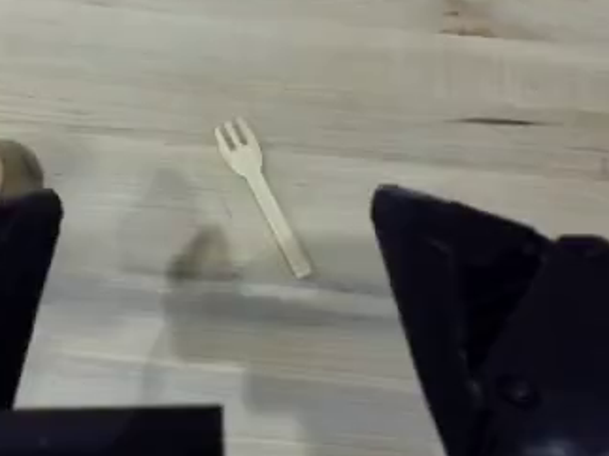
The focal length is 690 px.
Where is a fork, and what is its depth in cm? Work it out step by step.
Pixel: (242, 153)
Edges: (224, 122), (312, 269)
Size in pixels = sqrt((312 - 224)**2 + (269 - 122)**2) = 171 px
Actual size ~ 11.2 cm
Depth = focal length * actual size / size in pixels = 690 * 11.2 / 171 = 45.2 cm
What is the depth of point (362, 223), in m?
0.449
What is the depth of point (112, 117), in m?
0.465
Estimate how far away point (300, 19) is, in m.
0.470
